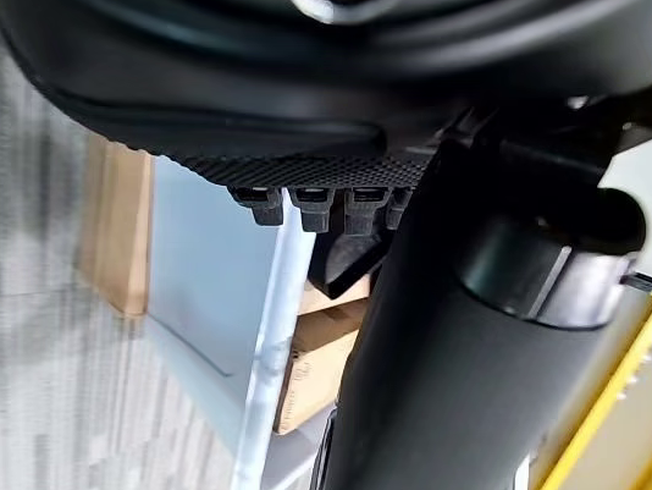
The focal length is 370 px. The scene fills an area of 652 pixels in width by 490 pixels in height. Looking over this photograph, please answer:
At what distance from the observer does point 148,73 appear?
0.047 m

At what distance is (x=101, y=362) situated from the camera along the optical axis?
28.37 inches

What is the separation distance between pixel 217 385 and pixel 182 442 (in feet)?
2.327

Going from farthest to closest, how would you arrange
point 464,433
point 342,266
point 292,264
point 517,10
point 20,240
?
point 20,240 → point 342,266 → point 292,264 → point 464,433 → point 517,10

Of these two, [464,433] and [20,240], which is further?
[20,240]

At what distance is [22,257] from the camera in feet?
1.859

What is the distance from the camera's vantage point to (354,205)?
145 millimetres

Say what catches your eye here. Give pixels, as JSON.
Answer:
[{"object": "box wall", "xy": [208, 318]}]

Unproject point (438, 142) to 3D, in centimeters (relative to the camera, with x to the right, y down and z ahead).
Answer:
(1.8, -1.6, 5.7)

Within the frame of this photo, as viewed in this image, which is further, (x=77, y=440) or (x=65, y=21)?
(x=77, y=440)

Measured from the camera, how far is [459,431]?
0.059 m

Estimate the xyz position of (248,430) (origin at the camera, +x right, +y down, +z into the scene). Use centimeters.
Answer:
(-7.6, 18.5, 36.2)

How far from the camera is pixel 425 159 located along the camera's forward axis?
0.083m

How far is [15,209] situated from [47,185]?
5.2 centimetres

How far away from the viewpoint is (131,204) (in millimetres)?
511

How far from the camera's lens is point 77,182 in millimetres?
582

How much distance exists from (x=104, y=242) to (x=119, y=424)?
47.1cm

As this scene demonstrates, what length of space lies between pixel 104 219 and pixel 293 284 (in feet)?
1.293
